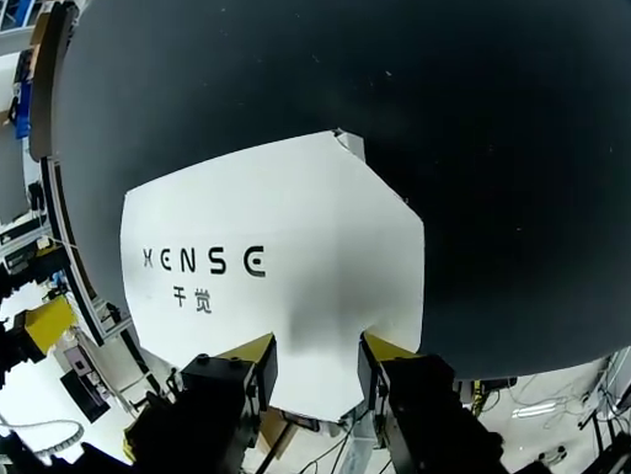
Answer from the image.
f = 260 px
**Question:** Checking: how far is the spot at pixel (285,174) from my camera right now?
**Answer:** 12.2cm.

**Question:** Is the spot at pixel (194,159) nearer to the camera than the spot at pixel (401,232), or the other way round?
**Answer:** The spot at pixel (401,232).

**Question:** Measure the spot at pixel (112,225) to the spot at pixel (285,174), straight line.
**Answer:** 34.1cm.

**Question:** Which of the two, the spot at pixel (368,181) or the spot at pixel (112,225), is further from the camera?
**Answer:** The spot at pixel (112,225).

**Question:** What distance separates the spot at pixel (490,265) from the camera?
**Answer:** 12.9cm.

